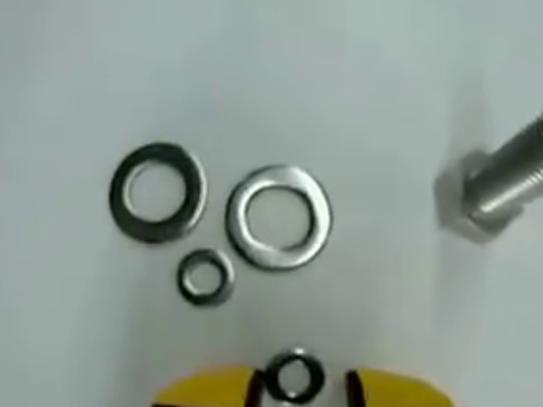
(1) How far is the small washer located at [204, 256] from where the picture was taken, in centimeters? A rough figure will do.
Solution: 13 cm
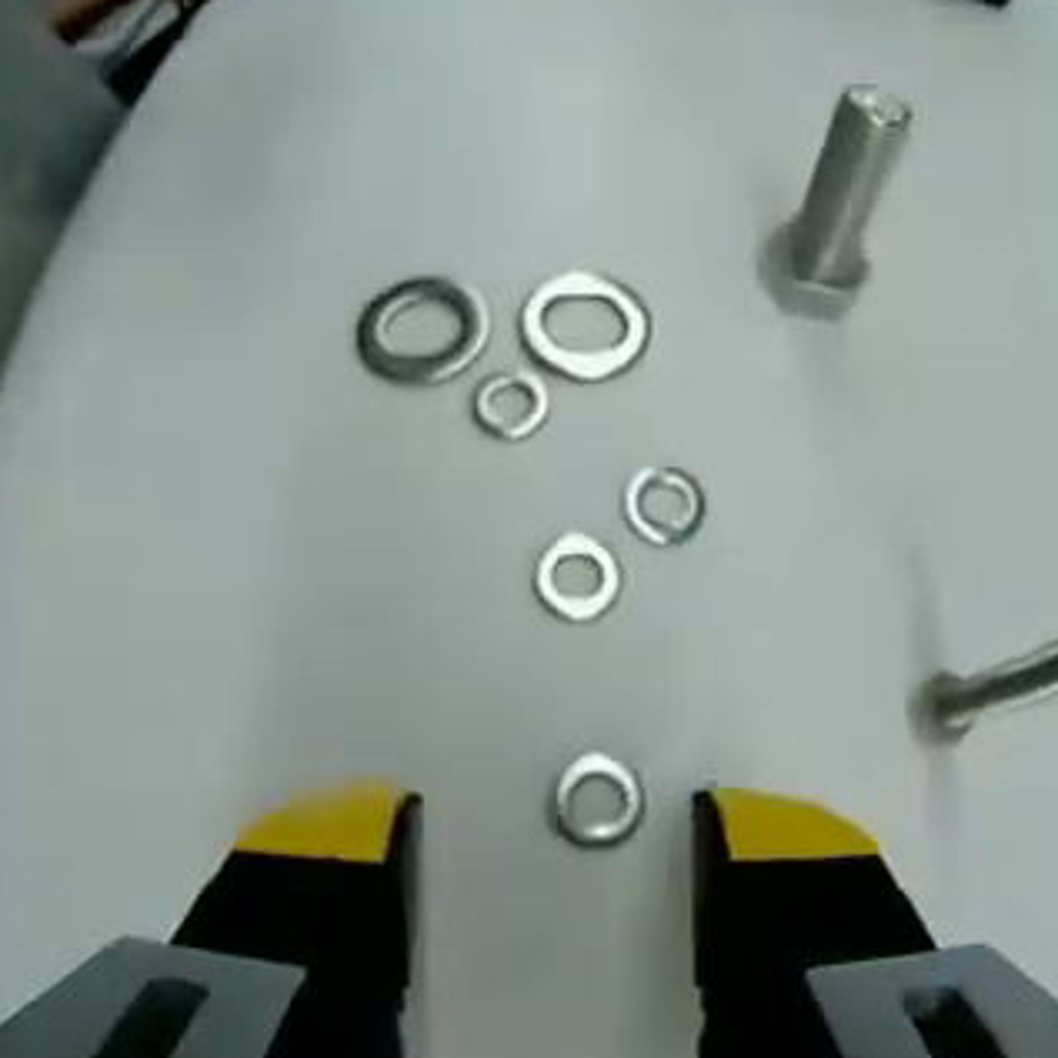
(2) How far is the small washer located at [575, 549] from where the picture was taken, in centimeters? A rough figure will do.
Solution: 15 cm
